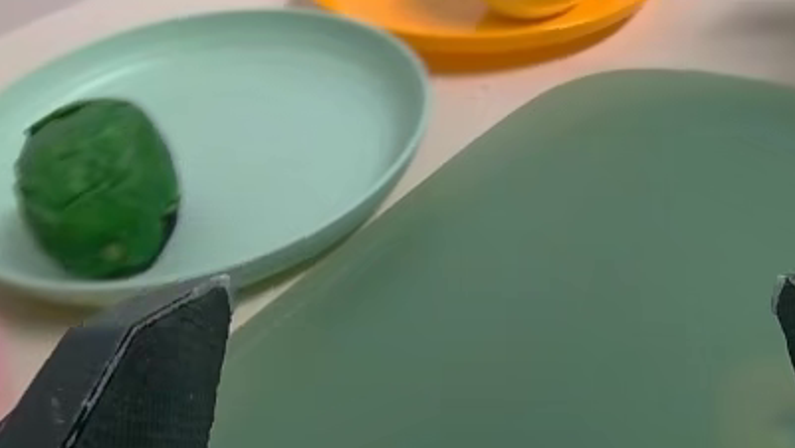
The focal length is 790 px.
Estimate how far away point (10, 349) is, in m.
0.248
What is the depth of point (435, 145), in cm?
32.1
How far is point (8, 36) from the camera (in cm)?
44.8
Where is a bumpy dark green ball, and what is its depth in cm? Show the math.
Position in the image: (100, 193)
Endpoints: (21, 205), (176, 174)
Span in the image = sqrt((176 - 21)^2 + (205 - 174)^2) = 158 px
Actual span: about 5.0 cm
Depth = focal length * actual span / span in the image = 790 * 5.0 / 158 = 25.0 cm
